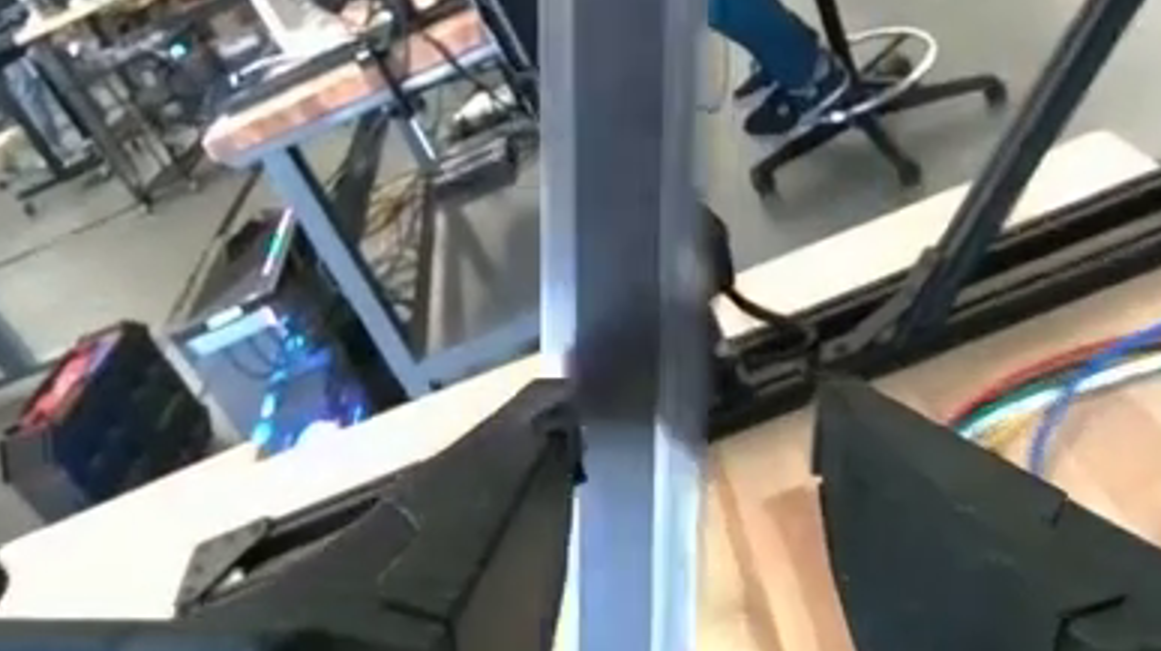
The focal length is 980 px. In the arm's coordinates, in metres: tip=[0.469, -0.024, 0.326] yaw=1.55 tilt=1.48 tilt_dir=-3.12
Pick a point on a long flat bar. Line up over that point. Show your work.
Long flat bar: pixel (628, 247)
Spot straight below the gripper: (707, 423)
Gap right in the image ≈ -0.001 m
Gap up in the image ≈ 0.005 m
Image right, in the arm's axes = (cos(yaw), sin(yaw)) = (cos(1.55), sin(1.55)) = (0.021, 1.000)
Image up, in the arm's axes = (-sin(yaw), cos(yaw)) = (-1.000, 0.021)
Move = gap right × image right + gap up × image up = -0.001 × (0.021, 1.000) + 0.005 × (-1.000, 0.021) = (-0.005, -0.001) m
Goal = tip + move = (0.469, -0.024) + (-0.005, -0.001) = (0.464, -0.025) m
Distance to move = √((-0.005)² + (-0.001)²) = 0.005 m
Lined up before the move (within 0.02 m)? 0.005 < 0.02, so yes
